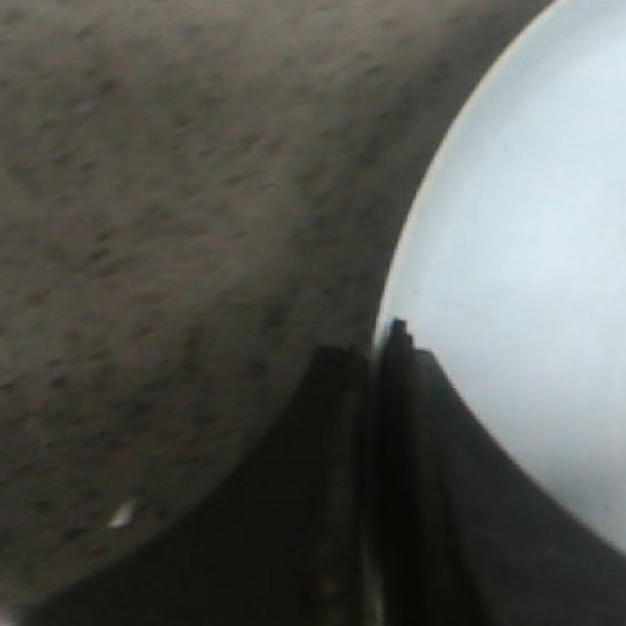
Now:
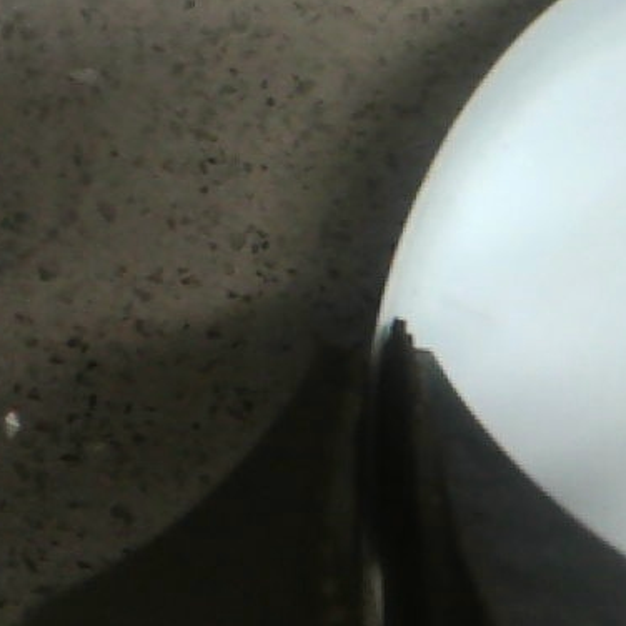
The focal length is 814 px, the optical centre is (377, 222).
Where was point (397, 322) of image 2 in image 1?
moved
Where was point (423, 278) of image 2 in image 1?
moved
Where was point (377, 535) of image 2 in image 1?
on the gripper
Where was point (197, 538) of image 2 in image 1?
on the gripper
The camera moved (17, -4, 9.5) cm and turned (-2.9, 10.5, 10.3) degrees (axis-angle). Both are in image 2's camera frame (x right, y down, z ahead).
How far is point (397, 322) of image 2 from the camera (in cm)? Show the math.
Match in image 1: it moved, so can't triangulate
Estimated depth ≈ 14.2 cm
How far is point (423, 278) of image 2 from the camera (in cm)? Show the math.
Match in image 1: it moved, so can't triangulate
Estimated depth ≈ 15.0 cm
